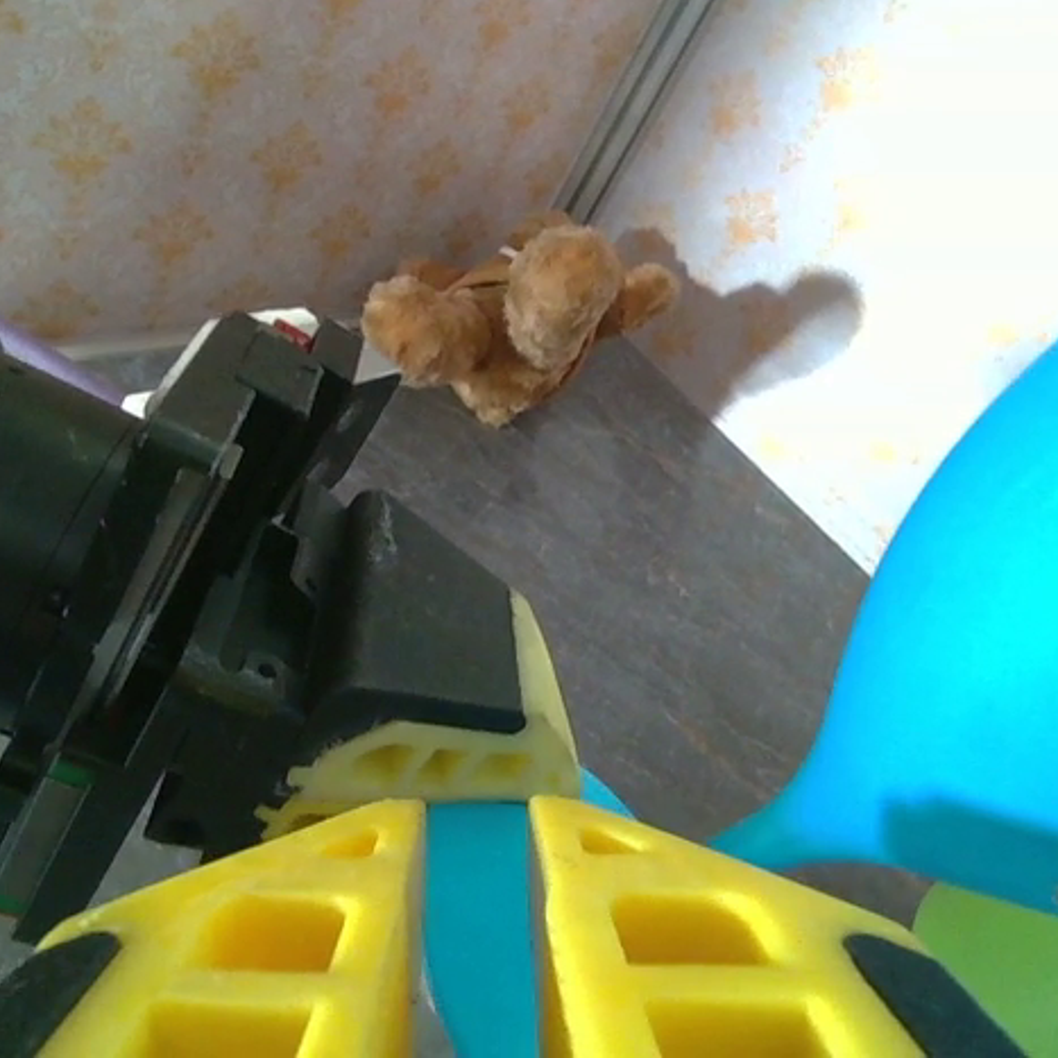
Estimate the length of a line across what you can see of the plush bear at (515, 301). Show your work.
Actual size ≈ 14.9 cm
Edge pixels: (406, 383), (602, 236)
Apparent size = sqrt((602 - 406)^2 + (383 - 236)^2) = 245 px
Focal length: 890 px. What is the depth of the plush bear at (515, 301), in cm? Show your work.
Distance = focal length * actual size / apparent size = 890 * 14.9 / 245 = 54.1 cm
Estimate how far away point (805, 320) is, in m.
0.745
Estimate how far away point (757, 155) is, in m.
0.741
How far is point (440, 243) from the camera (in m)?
0.786
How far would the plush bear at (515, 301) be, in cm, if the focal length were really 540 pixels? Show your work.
Distance = focal length * actual size / apparent size = 540 * 14.9 / 245 = 32.8 cm
